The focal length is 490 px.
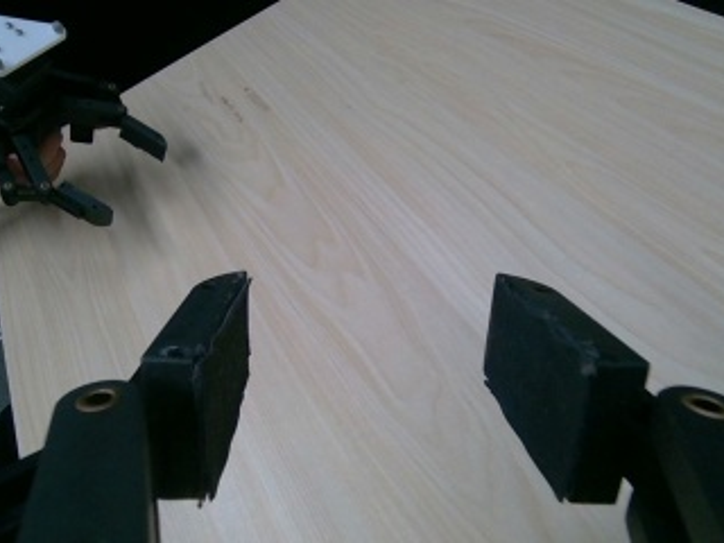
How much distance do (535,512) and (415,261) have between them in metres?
0.16

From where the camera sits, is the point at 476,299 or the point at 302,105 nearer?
the point at 476,299

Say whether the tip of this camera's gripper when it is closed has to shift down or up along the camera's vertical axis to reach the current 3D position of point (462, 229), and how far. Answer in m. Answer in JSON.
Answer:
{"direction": "up", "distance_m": 0.034}

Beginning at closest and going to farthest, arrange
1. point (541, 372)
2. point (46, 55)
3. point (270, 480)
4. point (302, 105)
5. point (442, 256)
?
point (541, 372) → point (270, 480) → point (442, 256) → point (46, 55) → point (302, 105)

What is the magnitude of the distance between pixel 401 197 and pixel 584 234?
0.12 m

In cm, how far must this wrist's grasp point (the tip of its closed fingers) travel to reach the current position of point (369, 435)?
18.3

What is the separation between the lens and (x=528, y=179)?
346mm

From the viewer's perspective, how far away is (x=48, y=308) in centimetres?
37.4

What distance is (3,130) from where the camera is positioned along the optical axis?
1.093 feet

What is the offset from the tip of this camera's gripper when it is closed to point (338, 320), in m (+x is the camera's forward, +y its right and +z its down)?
(0.204, -0.015, 0.025)

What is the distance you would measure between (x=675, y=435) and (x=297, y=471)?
0.24 m

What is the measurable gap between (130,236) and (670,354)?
1.267 feet

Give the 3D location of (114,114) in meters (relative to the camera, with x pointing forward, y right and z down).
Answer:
(0.381, -0.201, -0.128)

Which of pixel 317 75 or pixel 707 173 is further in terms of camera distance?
pixel 317 75

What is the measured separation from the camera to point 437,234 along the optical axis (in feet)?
1.10

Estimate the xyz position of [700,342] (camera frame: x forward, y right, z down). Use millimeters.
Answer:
(268, 174, 37)

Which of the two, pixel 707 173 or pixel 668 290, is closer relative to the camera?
pixel 668 290

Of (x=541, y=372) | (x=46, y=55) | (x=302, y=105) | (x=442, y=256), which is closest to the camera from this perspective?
(x=541, y=372)

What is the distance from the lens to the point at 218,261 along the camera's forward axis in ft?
1.20

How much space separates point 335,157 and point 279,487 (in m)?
0.25

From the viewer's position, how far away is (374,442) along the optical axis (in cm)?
27.2

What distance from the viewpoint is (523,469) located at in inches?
9.91

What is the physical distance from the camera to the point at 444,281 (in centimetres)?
31.6

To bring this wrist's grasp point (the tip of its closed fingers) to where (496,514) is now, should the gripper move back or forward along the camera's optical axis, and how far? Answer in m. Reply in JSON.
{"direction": "forward", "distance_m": 0.131}

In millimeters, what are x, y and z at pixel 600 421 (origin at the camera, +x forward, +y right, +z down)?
(73, 34, 22)

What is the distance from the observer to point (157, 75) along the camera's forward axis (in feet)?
1.72

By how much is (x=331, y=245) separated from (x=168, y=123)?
0.811 feet
